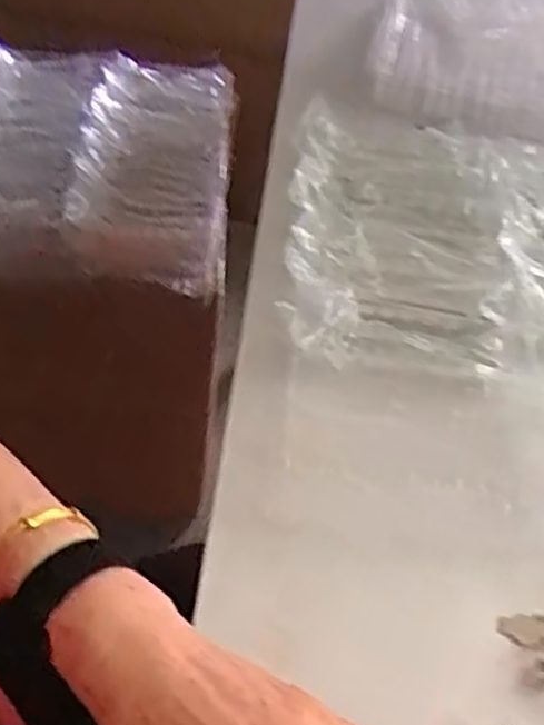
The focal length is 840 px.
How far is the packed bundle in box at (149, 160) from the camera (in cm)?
112.6
